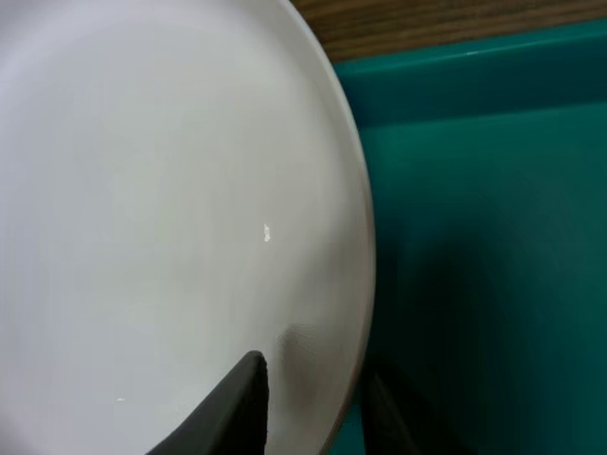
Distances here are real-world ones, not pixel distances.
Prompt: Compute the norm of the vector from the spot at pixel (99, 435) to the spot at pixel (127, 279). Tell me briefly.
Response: Around 5.0 centimetres.

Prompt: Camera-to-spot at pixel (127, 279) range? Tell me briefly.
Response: Around 13.3 centimetres.

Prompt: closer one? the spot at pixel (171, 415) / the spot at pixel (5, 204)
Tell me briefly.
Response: The spot at pixel (171, 415) is the nearer one.

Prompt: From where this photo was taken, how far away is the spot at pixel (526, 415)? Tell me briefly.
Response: Looks like 10.0 centimetres.

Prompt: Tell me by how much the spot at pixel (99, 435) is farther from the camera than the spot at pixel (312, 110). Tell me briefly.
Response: by 2.8 centimetres

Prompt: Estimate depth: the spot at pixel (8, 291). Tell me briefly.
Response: I'd say 14.8 centimetres.

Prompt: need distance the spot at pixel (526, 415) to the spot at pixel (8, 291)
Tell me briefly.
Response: I'd say 17.0 centimetres.

